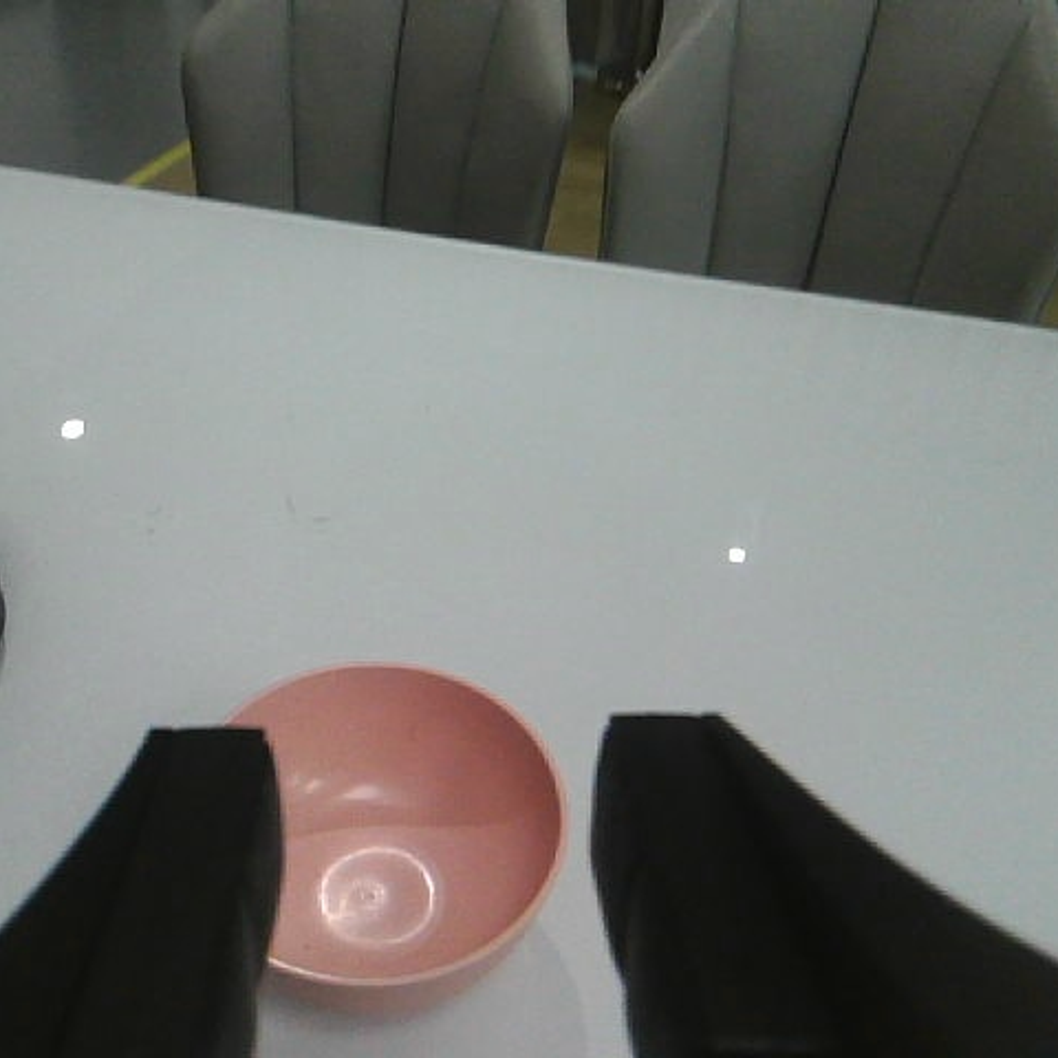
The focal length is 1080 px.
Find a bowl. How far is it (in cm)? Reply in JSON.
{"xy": [422, 792], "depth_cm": 42.0}
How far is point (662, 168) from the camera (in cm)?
115.6
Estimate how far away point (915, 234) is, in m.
1.145
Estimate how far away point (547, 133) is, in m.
1.182
